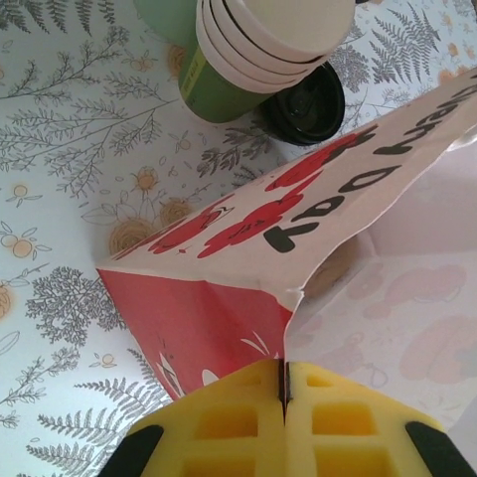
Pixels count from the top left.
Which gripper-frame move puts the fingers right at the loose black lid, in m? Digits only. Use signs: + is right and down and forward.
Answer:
[0.025, -0.024, 0.338]
